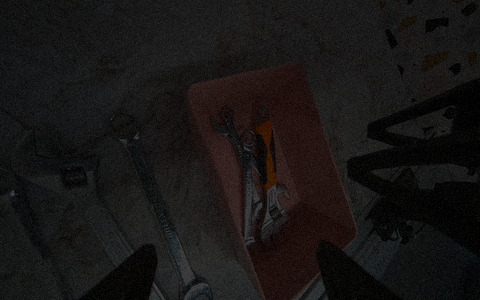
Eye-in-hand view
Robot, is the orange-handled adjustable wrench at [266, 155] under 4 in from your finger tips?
Nope.
